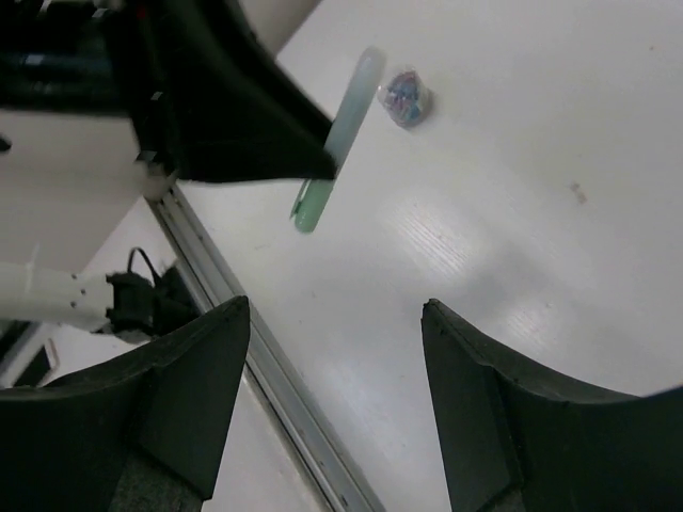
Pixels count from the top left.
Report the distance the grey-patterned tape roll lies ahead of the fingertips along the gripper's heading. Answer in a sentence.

Looking down the gripper's axis, the fingertips are behind the grey-patterned tape roll by 0.41 m.

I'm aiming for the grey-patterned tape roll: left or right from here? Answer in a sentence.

Aligning the TCP with the grey-patterned tape roll requires a shift to the right.

